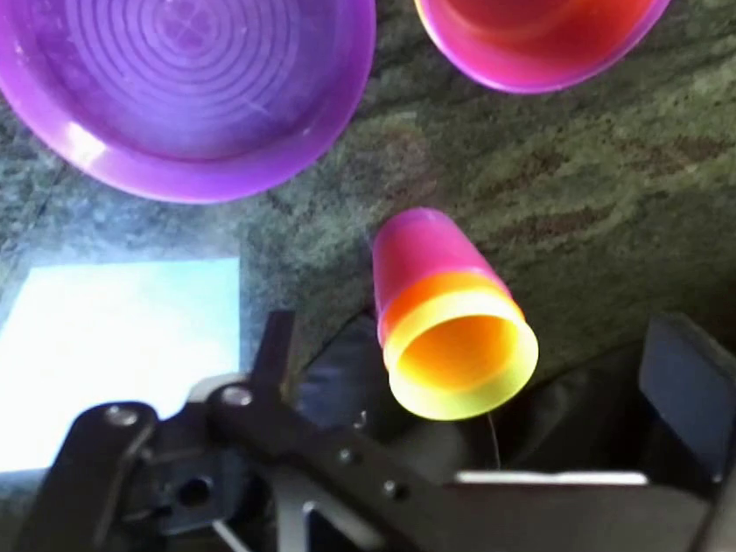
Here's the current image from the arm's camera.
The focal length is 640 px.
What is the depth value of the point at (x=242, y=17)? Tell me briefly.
I'd say 31.9 cm.
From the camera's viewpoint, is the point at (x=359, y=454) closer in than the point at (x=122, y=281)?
yes
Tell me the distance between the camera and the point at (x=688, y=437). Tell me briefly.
14.2 cm, roughly.
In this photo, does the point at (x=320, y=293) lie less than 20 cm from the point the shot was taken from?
no
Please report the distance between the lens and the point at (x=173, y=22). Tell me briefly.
Estimated at 31.4 cm.
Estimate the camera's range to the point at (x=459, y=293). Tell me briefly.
I'd estimate 31.6 cm.
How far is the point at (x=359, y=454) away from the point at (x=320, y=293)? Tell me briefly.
Approximately 34.8 cm.
